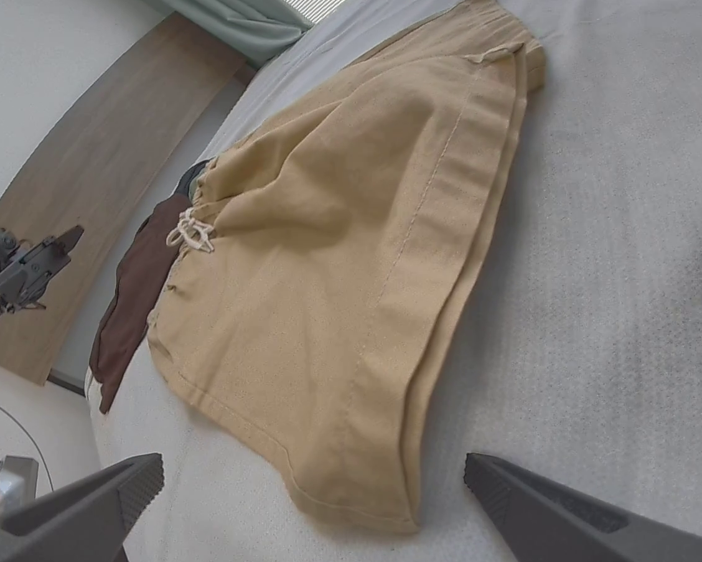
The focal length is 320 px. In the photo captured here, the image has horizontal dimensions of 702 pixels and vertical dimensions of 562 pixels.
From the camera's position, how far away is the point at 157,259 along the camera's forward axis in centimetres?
48.7

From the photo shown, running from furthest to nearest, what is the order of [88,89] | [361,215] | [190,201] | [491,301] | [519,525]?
[88,89] > [190,201] > [361,215] > [491,301] > [519,525]

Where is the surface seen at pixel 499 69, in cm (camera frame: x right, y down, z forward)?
(8.0, -11.0, 14.6)

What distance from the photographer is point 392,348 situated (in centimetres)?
8.7

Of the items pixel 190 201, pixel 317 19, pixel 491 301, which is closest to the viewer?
pixel 491 301

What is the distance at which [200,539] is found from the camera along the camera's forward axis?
147mm

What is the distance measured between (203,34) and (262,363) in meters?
1.529

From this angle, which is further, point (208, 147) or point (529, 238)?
point (208, 147)

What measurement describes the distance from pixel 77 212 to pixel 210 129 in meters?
0.583

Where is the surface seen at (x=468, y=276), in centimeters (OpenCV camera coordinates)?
(3.6, -0.2, 9.5)

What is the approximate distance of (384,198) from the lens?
152 mm

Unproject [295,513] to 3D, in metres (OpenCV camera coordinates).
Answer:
(-0.022, 0.104, 0.122)

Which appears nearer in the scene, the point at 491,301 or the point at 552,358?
the point at 552,358

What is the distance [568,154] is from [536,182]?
0.065ft

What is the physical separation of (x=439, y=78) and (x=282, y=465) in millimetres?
196

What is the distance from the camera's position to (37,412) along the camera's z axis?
653 millimetres

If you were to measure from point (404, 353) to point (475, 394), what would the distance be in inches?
1.57

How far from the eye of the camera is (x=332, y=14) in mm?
967

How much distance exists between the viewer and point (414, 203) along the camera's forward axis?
0.347 ft

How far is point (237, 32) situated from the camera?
1.029 m

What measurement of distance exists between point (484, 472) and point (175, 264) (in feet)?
1.550

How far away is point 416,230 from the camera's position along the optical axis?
0.102 m

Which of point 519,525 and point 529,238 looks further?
point 529,238
